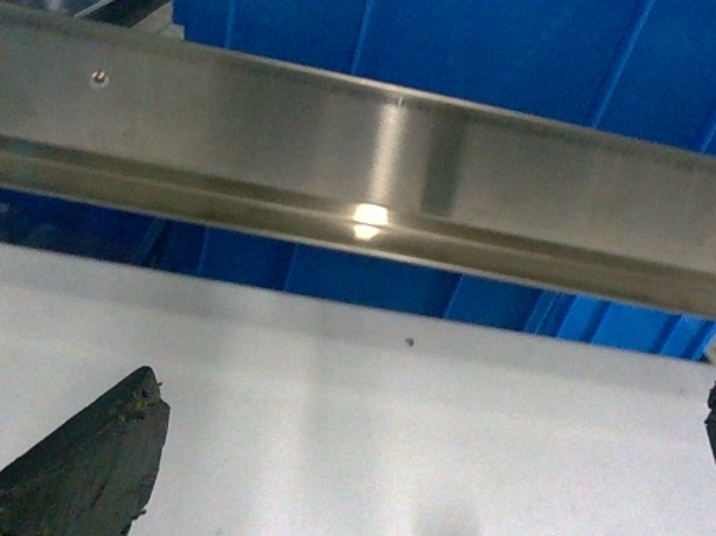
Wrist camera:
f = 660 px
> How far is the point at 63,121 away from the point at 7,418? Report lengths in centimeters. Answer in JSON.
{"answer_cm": 15.3}
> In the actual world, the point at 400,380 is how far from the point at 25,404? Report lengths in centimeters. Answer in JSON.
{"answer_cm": 20.8}
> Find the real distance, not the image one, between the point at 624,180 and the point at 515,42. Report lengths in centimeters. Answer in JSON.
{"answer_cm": 9.1}
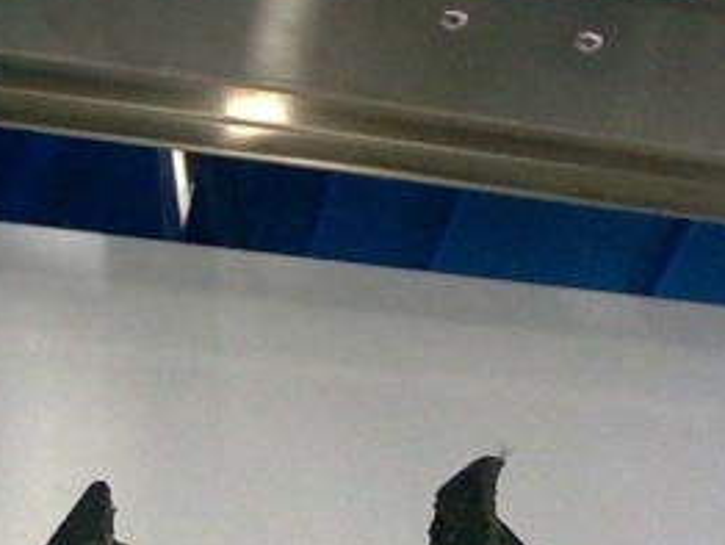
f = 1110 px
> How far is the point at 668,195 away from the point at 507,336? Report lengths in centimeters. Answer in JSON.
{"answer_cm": 9.6}
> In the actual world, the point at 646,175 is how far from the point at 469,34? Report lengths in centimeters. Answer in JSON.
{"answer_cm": 11.2}
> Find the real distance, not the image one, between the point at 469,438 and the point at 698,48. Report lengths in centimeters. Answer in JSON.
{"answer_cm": 17.7}
